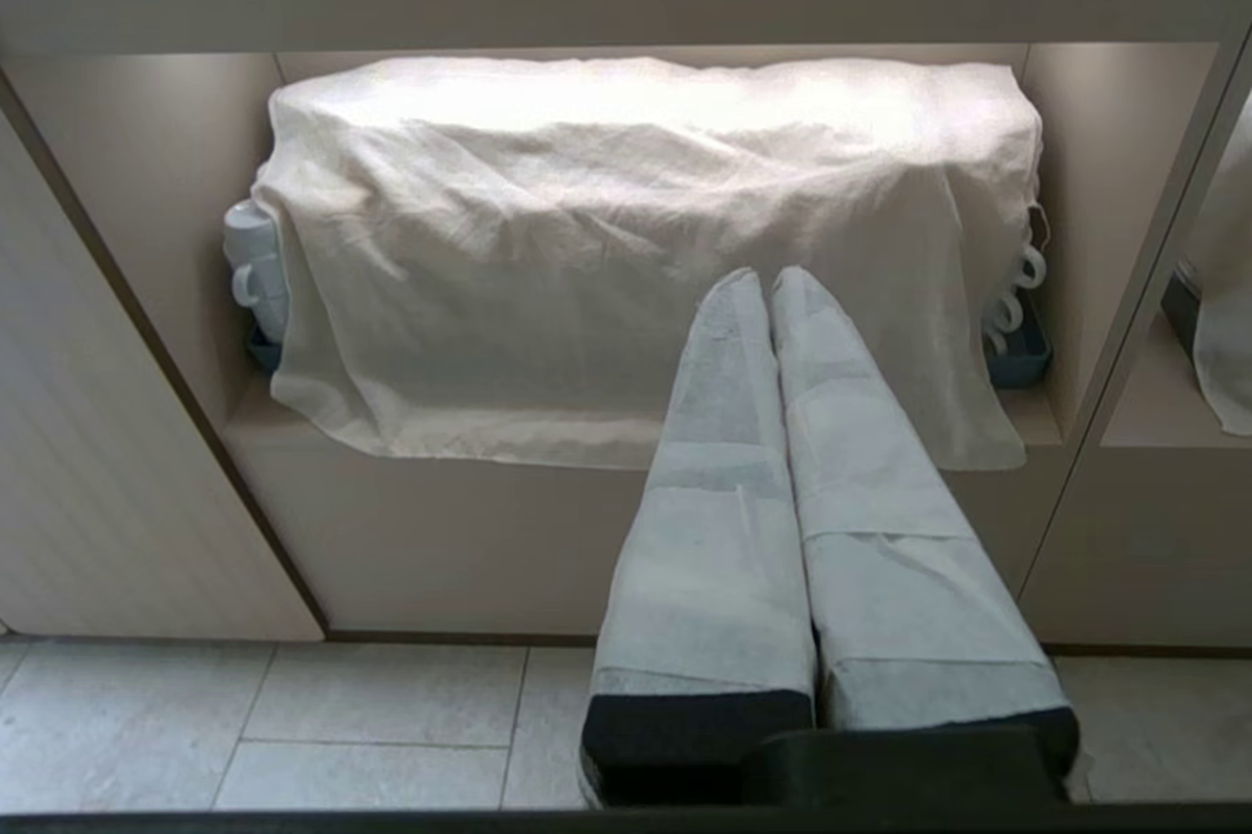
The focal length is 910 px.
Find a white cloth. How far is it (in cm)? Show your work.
Location: (515, 201)
Opposite edges: (285, 262), (1018, 264)
Size in pixels = sqrt((1018 - 285)^2 + (264 - 262)^2) = 733 px
True size ≈ 67.4 cm
Depth = focal length * true size / size in pixels = 910 * 67.4 / 733 = 83.7 cm
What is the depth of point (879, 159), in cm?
79.1
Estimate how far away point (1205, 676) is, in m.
1.084
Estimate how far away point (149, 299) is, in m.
0.760
